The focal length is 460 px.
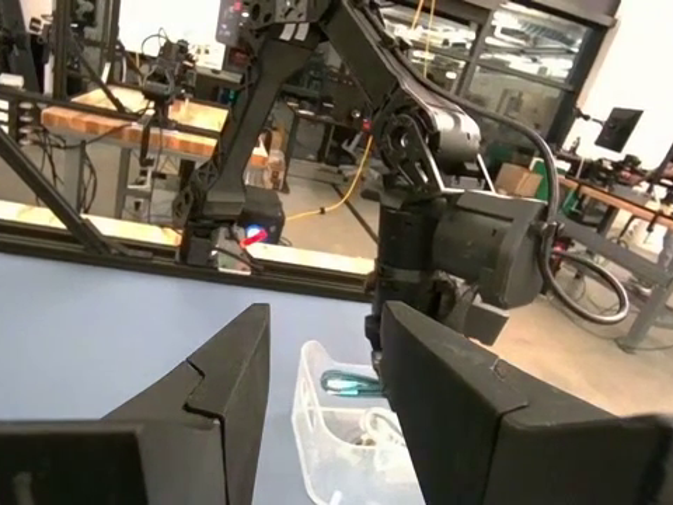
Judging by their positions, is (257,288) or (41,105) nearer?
(257,288)

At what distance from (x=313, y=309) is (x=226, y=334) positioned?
23.64 inches

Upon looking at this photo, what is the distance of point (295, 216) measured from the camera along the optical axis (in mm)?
3655

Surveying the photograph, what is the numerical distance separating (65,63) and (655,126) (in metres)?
4.29

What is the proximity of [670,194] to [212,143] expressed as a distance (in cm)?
340.8

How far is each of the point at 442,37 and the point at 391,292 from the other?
5111 mm

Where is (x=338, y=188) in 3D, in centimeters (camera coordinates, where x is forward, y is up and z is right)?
(469.3, 65.3, 0.9)

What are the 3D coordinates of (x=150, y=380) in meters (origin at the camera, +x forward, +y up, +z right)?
(0.455, -0.133, -0.192)

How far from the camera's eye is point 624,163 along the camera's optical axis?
3558 mm

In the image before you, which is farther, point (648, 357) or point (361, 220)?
point (361, 220)

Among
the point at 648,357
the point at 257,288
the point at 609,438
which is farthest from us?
the point at 648,357

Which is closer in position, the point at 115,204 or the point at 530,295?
the point at 530,295

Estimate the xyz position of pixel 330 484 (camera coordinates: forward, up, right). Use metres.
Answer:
(0.382, -0.193, -0.006)

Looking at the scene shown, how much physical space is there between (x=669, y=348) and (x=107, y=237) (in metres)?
3.58

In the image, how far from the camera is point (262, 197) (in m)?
2.35

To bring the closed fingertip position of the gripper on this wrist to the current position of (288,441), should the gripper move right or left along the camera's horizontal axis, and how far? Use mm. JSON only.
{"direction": "left", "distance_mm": 47}

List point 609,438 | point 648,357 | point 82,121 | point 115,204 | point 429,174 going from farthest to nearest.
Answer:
point 648,357, point 115,204, point 82,121, point 429,174, point 609,438

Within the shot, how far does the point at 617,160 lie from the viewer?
3698 mm

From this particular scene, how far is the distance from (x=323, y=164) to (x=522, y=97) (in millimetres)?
2355

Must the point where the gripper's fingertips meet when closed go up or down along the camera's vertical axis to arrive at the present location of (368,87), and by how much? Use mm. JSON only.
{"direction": "up", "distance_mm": 150}

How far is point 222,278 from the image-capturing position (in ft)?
2.22

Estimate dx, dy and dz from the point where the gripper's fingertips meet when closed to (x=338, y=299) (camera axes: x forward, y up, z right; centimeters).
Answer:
(62.1, -5.7, 0.2)

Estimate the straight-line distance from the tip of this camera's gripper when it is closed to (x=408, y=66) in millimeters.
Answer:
303

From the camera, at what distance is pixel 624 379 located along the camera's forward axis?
2.61m

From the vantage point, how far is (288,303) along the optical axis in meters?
0.67

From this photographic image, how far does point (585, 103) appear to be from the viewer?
511.8cm

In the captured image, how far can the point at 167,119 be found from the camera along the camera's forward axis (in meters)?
1.61
